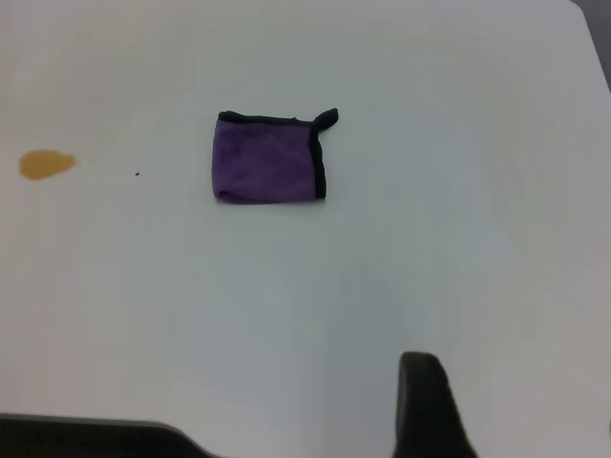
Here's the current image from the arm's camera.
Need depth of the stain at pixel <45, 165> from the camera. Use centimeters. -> 59.3 centimeters.
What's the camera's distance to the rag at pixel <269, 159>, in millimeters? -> 589 millimeters.
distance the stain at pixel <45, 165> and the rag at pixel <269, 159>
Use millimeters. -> 227 millimeters.
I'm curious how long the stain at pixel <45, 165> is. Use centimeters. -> 5.8 centimeters.
